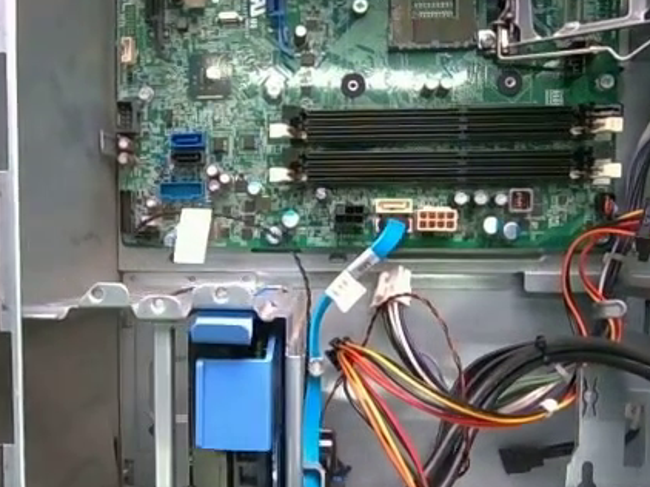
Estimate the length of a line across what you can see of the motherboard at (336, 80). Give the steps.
Actual size ≈ 24.6 cm
Opposite edges: (119, 80), (621, 80)
Apparent size = 621 - 119 = 502 px
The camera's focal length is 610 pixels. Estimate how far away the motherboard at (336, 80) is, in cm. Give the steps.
Depth = focal length · actual size / apparent size = 610 · 24.6 / 502 = 29.9 cm
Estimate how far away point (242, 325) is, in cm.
16.7
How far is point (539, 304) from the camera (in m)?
0.307
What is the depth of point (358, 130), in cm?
29.6
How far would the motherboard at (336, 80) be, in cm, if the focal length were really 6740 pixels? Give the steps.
Depth = focal length · actual size / apparent size = 6740 · 24.6 / 502 = 330.3 cm
